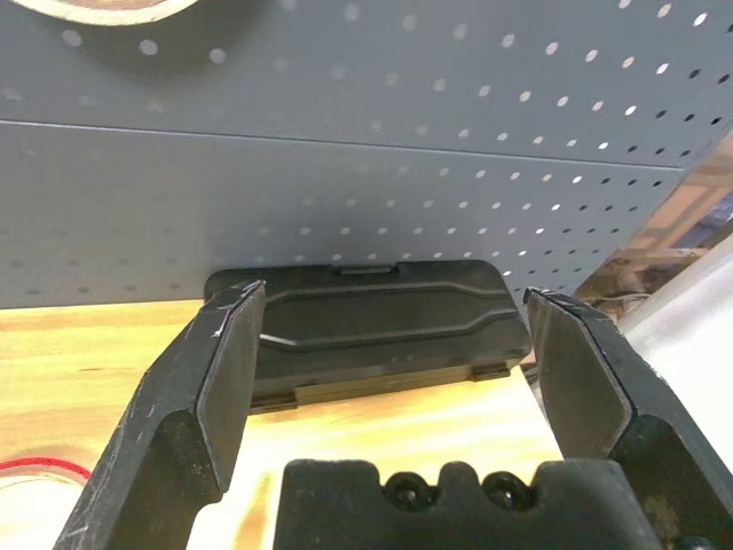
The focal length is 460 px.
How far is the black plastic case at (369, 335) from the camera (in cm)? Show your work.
Real span ≈ 7.9 cm
Opposite edges: (360, 266), (378, 392)
Span in pixels = √((378 - 360)² + (392 - 266)²) = 127 px
Depth = focal length · real span / span in pixels = 460 · 7.9 / 127 = 28.6 cm
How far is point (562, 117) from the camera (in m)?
0.250
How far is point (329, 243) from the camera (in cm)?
27.5
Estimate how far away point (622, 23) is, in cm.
21.7
